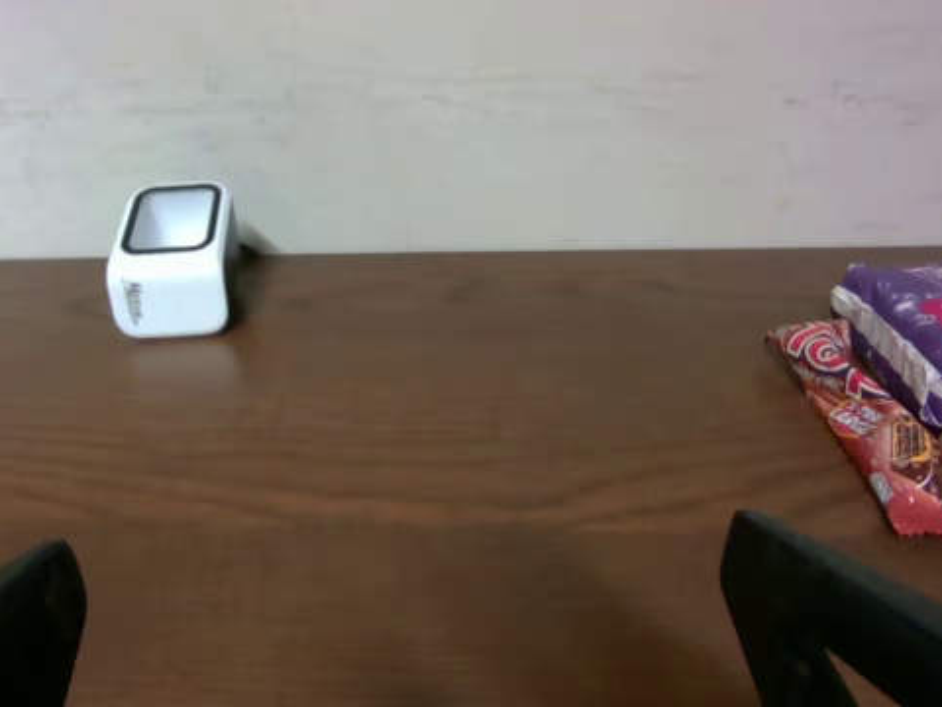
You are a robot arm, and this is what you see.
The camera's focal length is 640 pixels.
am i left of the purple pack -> Yes
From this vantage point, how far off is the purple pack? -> 35.2cm
